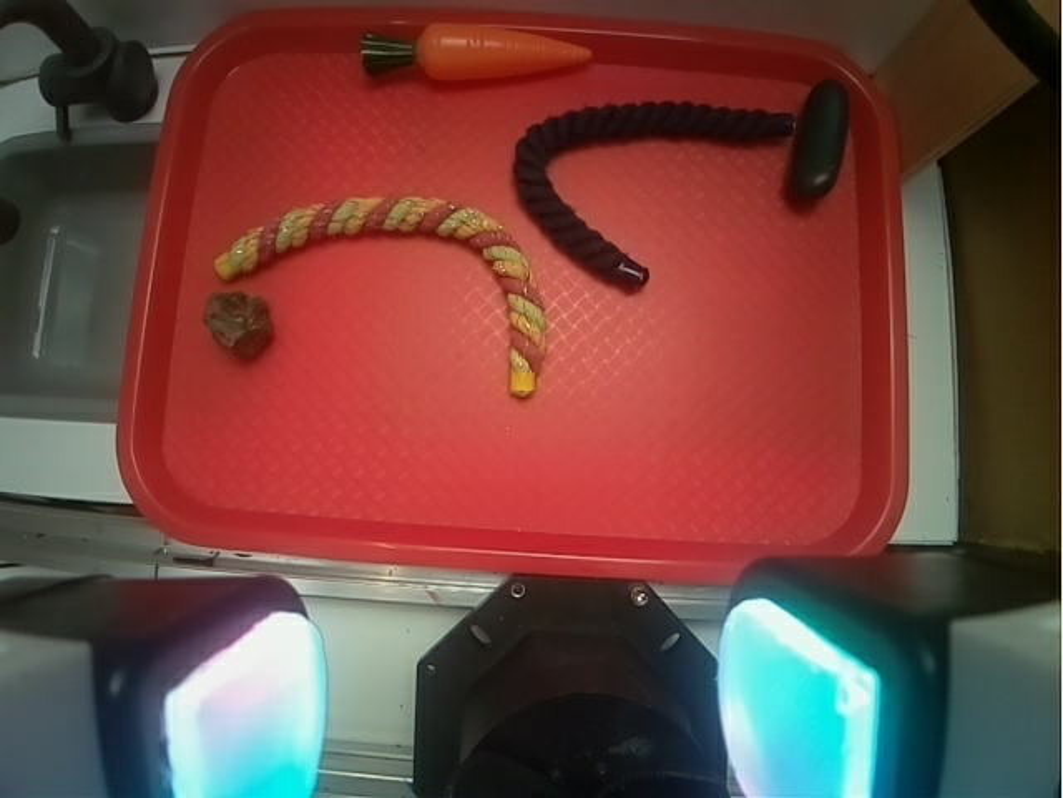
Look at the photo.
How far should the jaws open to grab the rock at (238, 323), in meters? 0.04m
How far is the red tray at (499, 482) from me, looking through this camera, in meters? 0.29m
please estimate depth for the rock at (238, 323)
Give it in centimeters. 27cm
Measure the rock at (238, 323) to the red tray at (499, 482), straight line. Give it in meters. 0.15m
